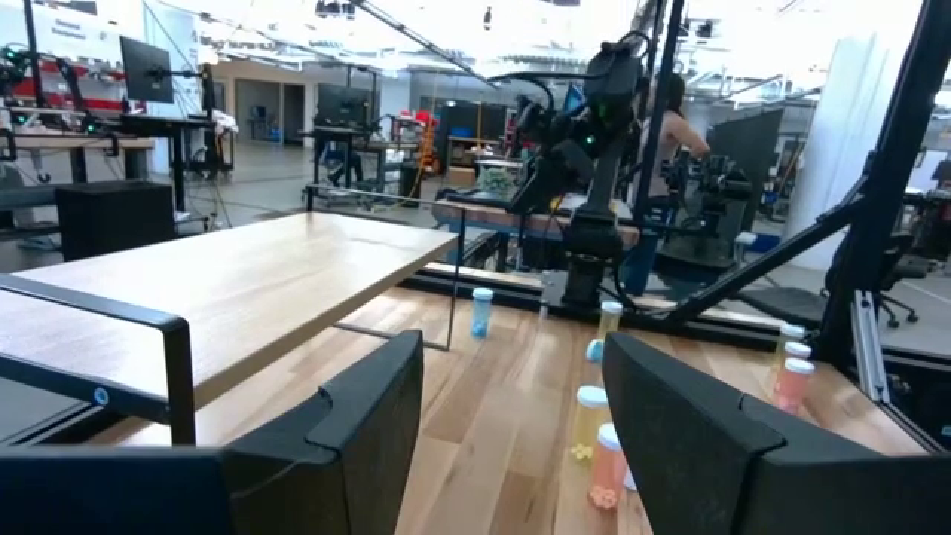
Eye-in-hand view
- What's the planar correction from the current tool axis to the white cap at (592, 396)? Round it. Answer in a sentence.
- The sideways and vertical offset from the gripper's axis to the white cap at (592, 396) is 8cm right and 18cm down.
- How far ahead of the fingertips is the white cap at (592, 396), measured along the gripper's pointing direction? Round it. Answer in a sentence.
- The forward distance from the fingertips along the gripper's axis to the white cap at (592, 396) is 24cm.
